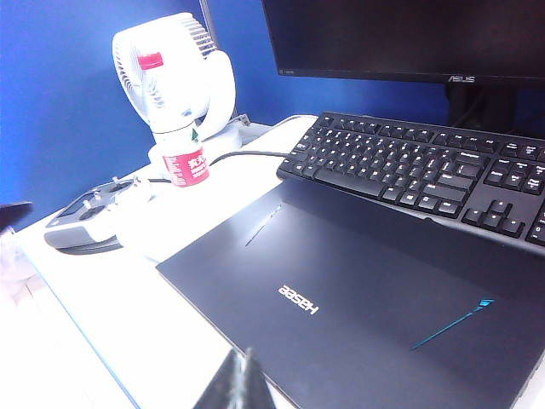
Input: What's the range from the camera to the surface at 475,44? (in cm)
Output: It's roughly 41.5 centimetres from the lens.
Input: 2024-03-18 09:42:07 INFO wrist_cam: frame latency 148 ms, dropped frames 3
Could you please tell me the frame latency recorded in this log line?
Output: The recorded frame latency is 148 ms.
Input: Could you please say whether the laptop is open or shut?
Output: It is shut.
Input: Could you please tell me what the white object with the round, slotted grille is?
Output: It is a small white fan.
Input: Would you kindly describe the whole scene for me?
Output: A white desk stands against a blue background, with a closed black Hasee laptop in the foreground and a black keyboard behind it. An ASUS monitor is at the upper right, while a white fan, a bottle with a red label and a grey power strip are on the left.
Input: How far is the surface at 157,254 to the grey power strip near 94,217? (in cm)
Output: The distance is about 18.2 centimetres.
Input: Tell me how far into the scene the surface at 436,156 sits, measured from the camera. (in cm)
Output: 49.7 centimetres or so.
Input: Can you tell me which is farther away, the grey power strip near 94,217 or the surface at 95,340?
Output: It's the grey power strip near 94,217.
